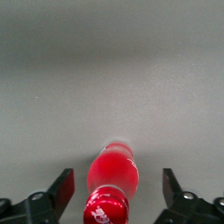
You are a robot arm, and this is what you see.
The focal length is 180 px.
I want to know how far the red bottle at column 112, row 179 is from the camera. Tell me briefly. Looking through the camera, the red bottle at column 112, row 179 is about 13.8cm away.
